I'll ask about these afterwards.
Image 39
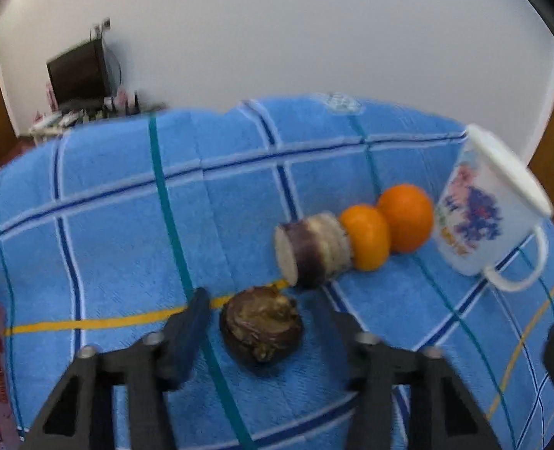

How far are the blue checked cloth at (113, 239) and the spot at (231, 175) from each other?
Straight-line distance, the blue checked cloth at (113, 239) to the spot at (231, 175): 8.4 cm.
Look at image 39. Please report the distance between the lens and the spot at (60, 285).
Seen from the camera, the spot at (60, 285) lies at a depth of 10.3 cm.
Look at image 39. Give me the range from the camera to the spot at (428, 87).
The depth of the spot at (428, 87) is 72.0 cm.
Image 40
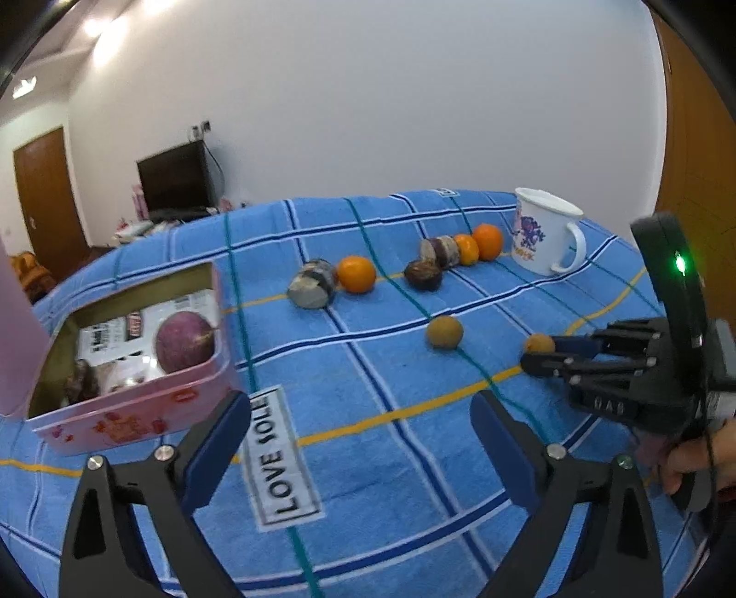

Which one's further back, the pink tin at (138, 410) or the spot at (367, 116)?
In terms of distance to the camera, between the pink tin at (138, 410) and the spot at (367, 116) the larger belongs to the spot at (367, 116).
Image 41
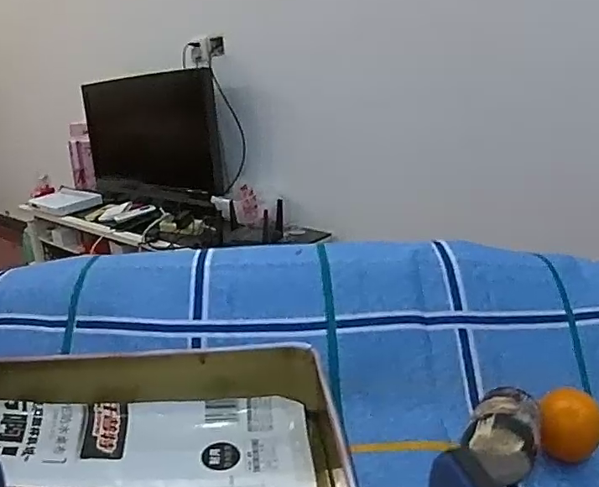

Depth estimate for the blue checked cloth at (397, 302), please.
From the lens, the blue checked cloth at (397, 302) is about 30.4 cm away.
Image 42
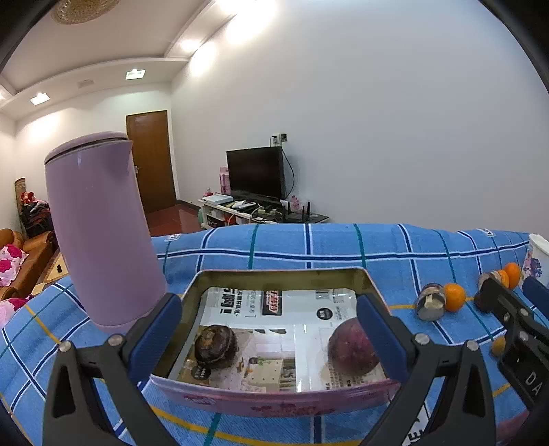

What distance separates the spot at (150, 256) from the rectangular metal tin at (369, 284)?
The direct distance between the spot at (150, 256) and the rectangular metal tin at (369, 284) works out to 26.8 cm.
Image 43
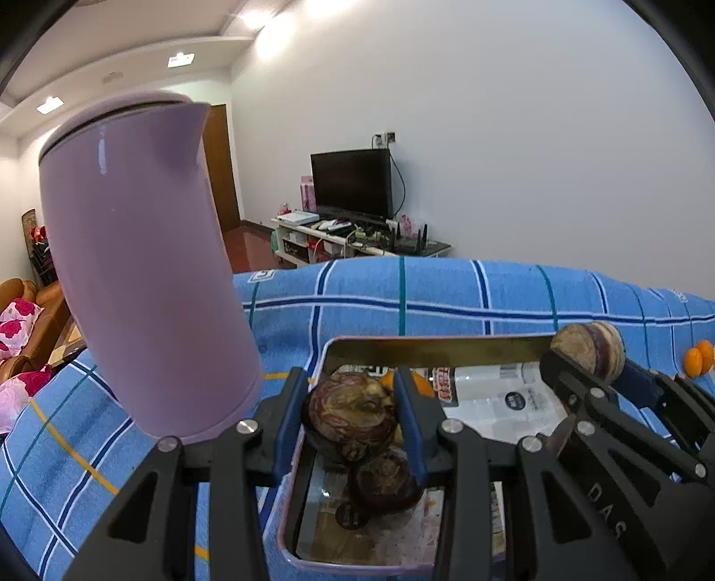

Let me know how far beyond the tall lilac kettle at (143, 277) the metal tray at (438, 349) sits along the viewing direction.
Behind the tall lilac kettle at (143, 277), at a greater camera distance, sits the metal tray at (438, 349), by 8.4 cm.
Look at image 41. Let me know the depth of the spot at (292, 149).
The camera depth at the spot at (292, 149) is 166.4 cm.
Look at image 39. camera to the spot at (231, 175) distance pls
Relative to the camera, the spot at (231, 175) sits at a depth of 14.2 cm.
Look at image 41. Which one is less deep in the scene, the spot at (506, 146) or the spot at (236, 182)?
Out of the spot at (506, 146) and the spot at (236, 182), closest to the camera is the spot at (506, 146).
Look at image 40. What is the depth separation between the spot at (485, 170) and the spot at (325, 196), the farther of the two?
Subtracting the depth of the spot at (485, 170) from that of the spot at (325, 196) gives 32.4 cm.
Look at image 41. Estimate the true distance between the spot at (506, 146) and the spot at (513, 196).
Going straight from the spot at (506, 146) to the spot at (513, 196) covers 13.0 cm.
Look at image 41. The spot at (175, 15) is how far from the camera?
From the look of it, the spot at (175, 15) is 180.7 cm from the camera.
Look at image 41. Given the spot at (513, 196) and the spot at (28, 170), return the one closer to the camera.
Checking the spot at (513, 196) against the spot at (28, 170), the one with less depth is the spot at (513, 196).
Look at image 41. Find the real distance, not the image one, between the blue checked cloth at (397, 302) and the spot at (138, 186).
Between the blue checked cloth at (397, 302) and the spot at (138, 186), the distance is 185.9 cm.
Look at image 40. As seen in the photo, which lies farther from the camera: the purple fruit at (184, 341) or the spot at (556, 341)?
From the camera's viewpoint, the farther of the purple fruit at (184, 341) and the spot at (556, 341) is the spot at (556, 341).
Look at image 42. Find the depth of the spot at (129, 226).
From where the picture was taken, the spot at (129, 226) is about 20.1 cm away.
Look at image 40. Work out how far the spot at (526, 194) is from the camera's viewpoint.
The spot at (526, 194) appears at a camera distance of 31.5 cm.
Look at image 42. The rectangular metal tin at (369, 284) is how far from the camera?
Seen from the camera, the rectangular metal tin at (369, 284) lies at a depth of 20.8 cm.
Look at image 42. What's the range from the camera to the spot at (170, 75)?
Relative to the camera, the spot at (170, 75) sits at a depth of 293.9 cm.
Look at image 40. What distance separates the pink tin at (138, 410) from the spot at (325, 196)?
Between the pink tin at (138, 410) and the spot at (325, 196), the distance is 138.6 cm.
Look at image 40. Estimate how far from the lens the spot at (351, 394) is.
The camera is separated from the spot at (351, 394) by 18.0 cm.
